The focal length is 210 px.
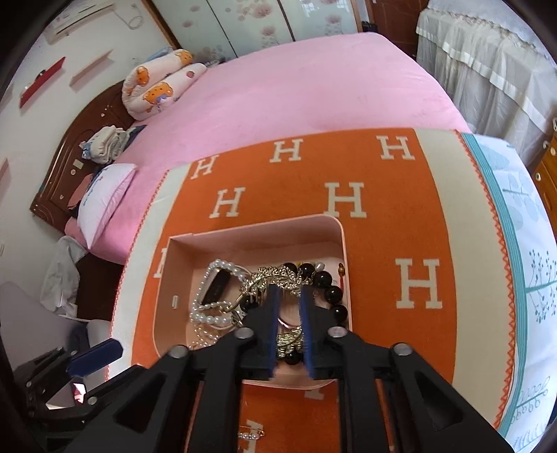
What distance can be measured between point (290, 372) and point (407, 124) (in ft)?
1.789

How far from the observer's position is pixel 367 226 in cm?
19.5

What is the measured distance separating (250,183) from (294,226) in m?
0.125

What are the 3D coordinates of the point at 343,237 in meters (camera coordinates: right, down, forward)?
(0.040, -0.002, 0.149)

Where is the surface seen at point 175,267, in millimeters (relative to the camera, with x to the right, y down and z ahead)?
(-119, 29, 203)

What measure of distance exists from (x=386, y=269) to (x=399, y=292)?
0.078 feet

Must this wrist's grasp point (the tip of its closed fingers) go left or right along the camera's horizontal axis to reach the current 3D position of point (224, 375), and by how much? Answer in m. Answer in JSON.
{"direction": "left", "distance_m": 0.021}

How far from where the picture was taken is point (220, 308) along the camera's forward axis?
0.613ft

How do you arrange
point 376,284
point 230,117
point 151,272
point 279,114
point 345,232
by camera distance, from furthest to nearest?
1. point 230,117
2. point 279,114
3. point 151,272
4. point 345,232
5. point 376,284

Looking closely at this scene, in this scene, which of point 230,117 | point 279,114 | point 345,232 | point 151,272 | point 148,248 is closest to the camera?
point 345,232

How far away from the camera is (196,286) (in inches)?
8.69

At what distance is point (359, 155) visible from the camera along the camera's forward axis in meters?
0.238

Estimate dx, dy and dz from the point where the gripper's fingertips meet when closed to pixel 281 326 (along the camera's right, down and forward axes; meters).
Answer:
(-0.006, 0.034, 0.035)

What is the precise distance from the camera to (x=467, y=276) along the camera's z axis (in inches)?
5.58

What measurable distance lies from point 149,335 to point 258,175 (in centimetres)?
25.8

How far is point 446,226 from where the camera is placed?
168mm

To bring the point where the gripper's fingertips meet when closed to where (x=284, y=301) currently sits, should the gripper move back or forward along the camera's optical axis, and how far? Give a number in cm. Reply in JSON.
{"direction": "forward", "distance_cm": 4.2}

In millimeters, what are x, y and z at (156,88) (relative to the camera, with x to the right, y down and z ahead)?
(-947, -1087, 1019)

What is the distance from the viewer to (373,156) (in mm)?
231

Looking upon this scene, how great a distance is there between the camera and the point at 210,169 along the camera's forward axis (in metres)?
0.316

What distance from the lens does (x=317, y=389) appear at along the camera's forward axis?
0.144 metres

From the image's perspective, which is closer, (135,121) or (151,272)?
(151,272)

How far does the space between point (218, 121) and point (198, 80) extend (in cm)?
111.3

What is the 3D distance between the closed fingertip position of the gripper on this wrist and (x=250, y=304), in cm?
4.9

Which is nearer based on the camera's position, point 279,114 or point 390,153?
point 390,153

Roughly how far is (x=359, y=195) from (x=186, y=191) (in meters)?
0.261

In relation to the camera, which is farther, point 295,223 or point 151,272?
point 151,272
